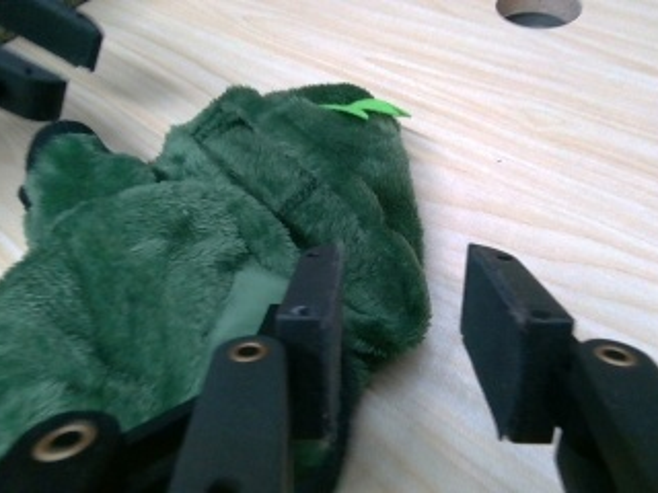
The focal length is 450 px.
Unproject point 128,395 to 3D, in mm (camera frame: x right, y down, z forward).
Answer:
(-57, 43, 131)

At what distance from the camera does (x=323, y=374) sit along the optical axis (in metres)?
0.073

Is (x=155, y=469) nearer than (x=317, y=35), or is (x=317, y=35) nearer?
(x=155, y=469)

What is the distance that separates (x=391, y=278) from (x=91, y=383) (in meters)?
0.095

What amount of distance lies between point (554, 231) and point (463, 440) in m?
0.092

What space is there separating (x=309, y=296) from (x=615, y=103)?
211 millimetres

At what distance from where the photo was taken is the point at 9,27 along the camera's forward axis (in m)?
0.214

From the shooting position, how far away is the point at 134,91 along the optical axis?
0.272m

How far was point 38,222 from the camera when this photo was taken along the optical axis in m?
0.172

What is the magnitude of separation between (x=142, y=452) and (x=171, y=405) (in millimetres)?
54

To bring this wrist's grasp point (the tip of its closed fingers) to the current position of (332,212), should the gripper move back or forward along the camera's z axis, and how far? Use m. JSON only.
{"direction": "forward", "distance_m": 0.046}

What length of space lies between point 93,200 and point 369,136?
102 millimetres

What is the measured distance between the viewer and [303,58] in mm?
266

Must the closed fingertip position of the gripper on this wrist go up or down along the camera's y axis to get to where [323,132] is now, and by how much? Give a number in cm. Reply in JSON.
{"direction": "up", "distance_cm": 4.8}

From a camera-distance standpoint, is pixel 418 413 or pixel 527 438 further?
pixel 418 413

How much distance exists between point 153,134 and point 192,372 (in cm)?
16.7

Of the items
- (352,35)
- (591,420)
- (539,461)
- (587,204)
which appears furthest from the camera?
(352,35)

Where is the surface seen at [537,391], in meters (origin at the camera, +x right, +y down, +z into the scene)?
(0.035, 0.024, 0.072)

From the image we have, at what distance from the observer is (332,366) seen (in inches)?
2.96

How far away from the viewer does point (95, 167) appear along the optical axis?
172 millimetres

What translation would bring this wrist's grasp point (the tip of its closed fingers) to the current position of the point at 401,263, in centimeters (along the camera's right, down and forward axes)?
(0.8, -0.1, 3.6)

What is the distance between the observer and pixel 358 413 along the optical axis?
0.151 meters

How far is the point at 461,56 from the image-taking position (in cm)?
24.6

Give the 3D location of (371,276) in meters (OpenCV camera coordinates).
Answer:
(0.014, 0.010, 0.147)

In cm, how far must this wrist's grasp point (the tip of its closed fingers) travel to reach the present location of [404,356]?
5.9

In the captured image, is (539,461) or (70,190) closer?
(539,461)

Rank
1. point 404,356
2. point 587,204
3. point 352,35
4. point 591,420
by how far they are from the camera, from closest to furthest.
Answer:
point 591,420, point 404,356, point 587,204, point 352,35
